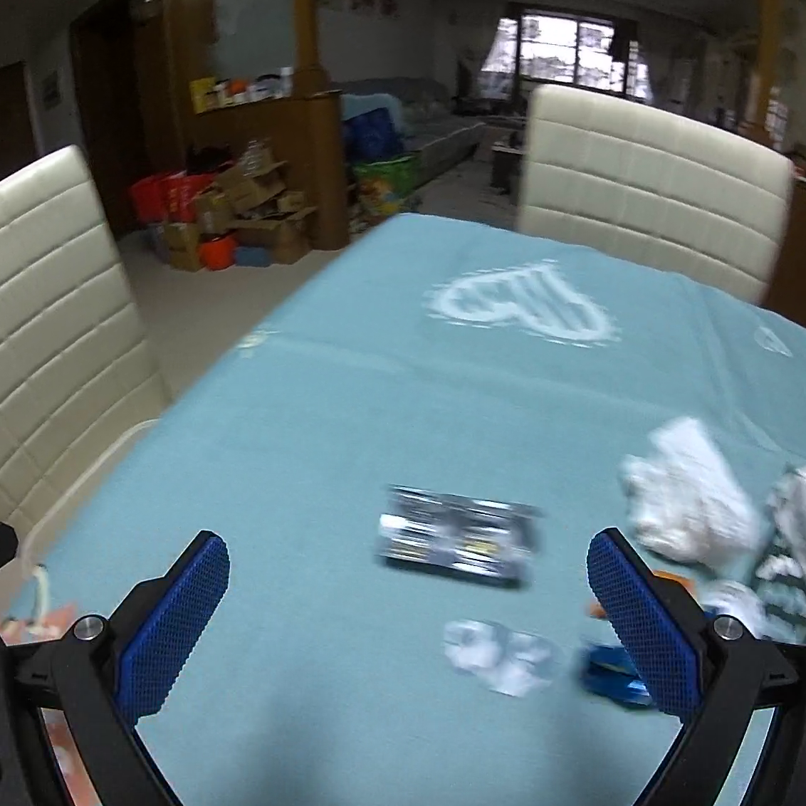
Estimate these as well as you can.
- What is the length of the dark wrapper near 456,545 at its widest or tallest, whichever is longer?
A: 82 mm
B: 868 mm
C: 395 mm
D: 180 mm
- A
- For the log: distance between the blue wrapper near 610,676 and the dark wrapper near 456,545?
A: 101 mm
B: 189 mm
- A
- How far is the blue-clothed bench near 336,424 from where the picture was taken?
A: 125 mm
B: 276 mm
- B
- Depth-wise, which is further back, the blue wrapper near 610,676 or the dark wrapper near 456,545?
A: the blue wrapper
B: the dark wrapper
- B
